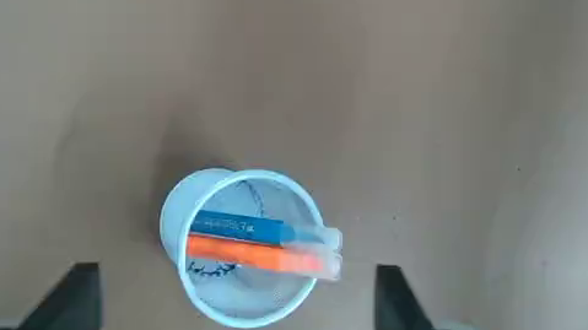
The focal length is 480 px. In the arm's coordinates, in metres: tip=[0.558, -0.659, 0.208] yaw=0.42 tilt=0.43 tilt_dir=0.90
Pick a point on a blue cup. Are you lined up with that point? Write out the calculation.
Blue cup: pixel (179, 221)
Spot straight below the gripper: (176, 223)
Error right in the image ≈ 0.005 m
Error up in the image ≈ -0.001 m
Image right, in the arm's axes = (cos(yaw), sin(yaw)) = (cos(0.42), sin(0.42)) = (0.913, 0.408)
Image up, in the arm's axes = (-sin(yaw), cos(yaw)) = (-0.408, 0.913)
Move = error right · image right + error up · image up = 0.005 · (0.913, 0.408) + (-0.001) · (-0.408, 0.913) = (0.005, 0.001) m
Target = tip + move = (0.558, -0.659) + (0.005, 0.001) = (0.563, -0.658) m
Length of the move = √(0.005² + 0.001²) = 0.005 m
Lined up (within 0.02 m)? 0.005 < 0.02, so yes
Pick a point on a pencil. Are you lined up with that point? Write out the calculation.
Pencil: pixel (253, 255)
Spot straight below the gripper: (176, 223)
Error right in the image ≈ 0.045 m
Error up in the image ≈ -0.020 m
Image right, in the arm's axes = (cos(yaw), sin(yaw)) = (cos(0.42), sin(0.42)) = (0.913, 0.408)
Image up, in the arm's axes = (-sin(yaw), cos(yaw)) = (-0.408, 0.913)
Move = error right · image right + error up · image up = 0.045 · (0.913, 0.408) + (-0.020) · (-0.408, 0.913) = (0.049, 0.000) m
Target = tip + move = (0.558, -0.659) + (0.049, 0.000) = (0.607, -0.659) m
Length of the move = √(0.049² + 0.000²) = 0.049 m
Lined up (within 0.02 m)? 0.049 ≥ 0.02, so no
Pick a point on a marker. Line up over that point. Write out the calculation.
Marker: pixel (239, 226)
Spot straight below the gripper: (176, 223)
Error right in the image ≈ 0.042 m
Error up in the image ≈ -0.006 m
Image right, in the arm's axes = (cos(yaw), sin(yaw)) = (cos(0.42), sin(0.42)) = (0.913, 0.408)
Image up, in the arm's axes = (-sin(yaw), cos(yaw)) = (-0.408, 0.913)
Move = error right · image right + error up · image up = 0.042 · (0.913, 0.408) + (-0.006) · (-0.408, 0.913) = (0.041, 0.012) m
Target = tip + move = (0.558, -0.659) + (0.041, 0.012) = (0.599, -0.647) m
Length of the move = √(0.041² + 0.012²) = 0.043 m
Lined up before the move (within 0.02 m)? 0.043 ≥ 0.02, so no
